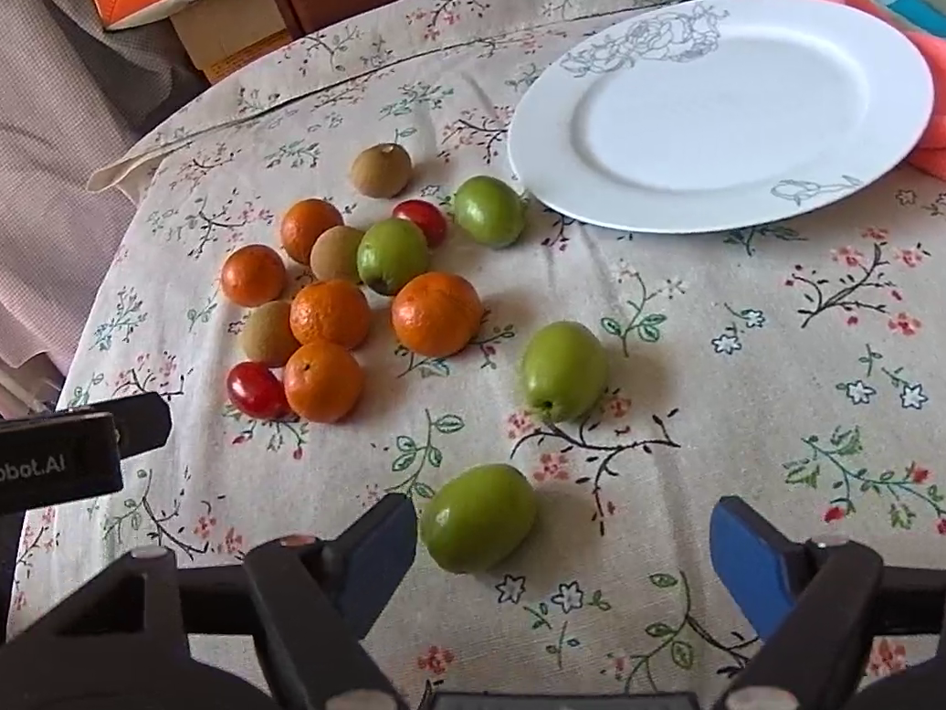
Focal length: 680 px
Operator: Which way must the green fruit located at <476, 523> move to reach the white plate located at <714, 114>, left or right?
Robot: right
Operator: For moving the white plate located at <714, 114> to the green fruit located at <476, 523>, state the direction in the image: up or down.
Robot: down
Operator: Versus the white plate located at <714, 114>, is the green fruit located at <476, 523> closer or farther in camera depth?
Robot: closer
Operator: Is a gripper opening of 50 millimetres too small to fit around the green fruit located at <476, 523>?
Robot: no
